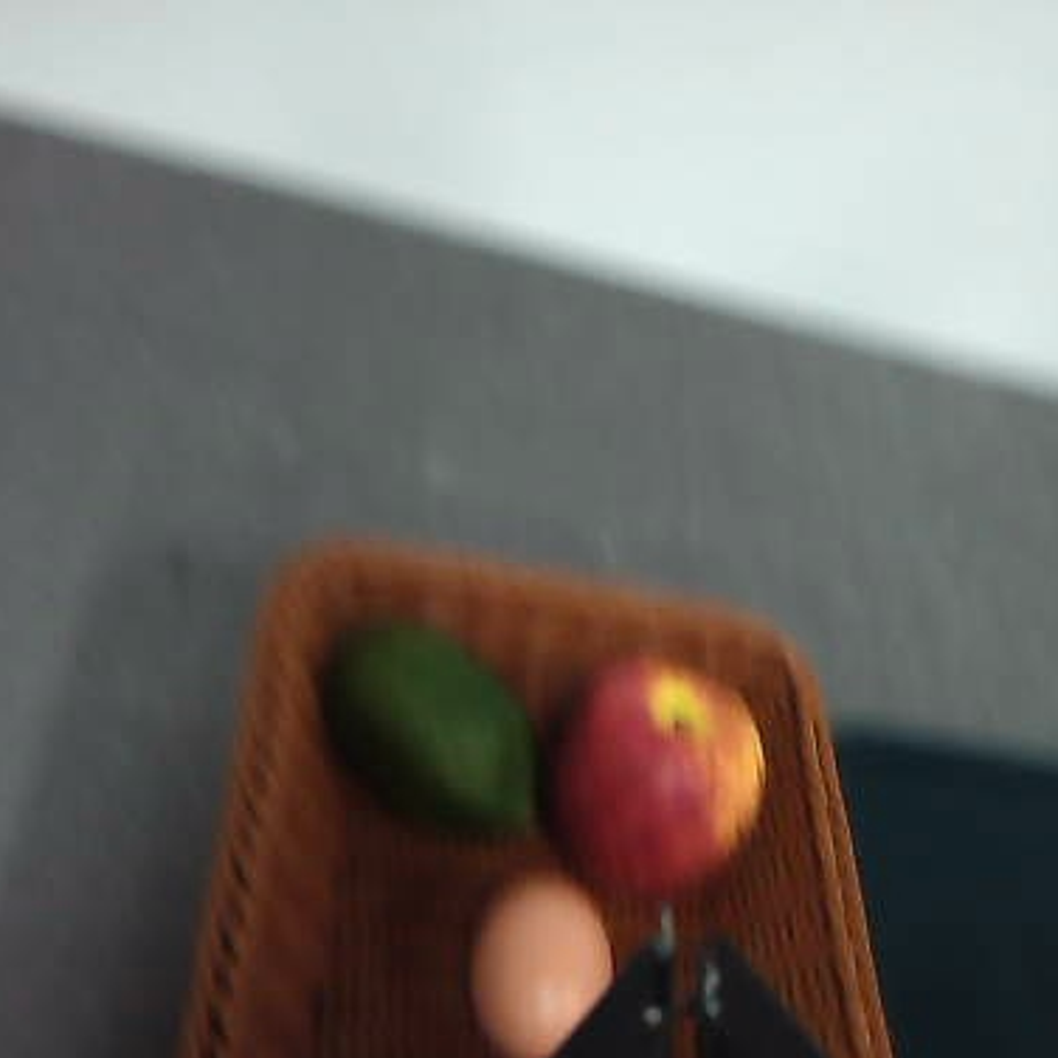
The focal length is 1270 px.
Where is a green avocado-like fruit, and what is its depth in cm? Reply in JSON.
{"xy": [426, 724], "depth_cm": 40.5}
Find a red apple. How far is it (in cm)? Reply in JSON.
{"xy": [657, 758], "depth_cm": 40.3}
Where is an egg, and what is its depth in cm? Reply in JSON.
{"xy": [538, 949], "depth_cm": 38.1}
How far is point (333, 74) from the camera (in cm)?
62.2
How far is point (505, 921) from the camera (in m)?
0.39
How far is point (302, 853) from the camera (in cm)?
38.7
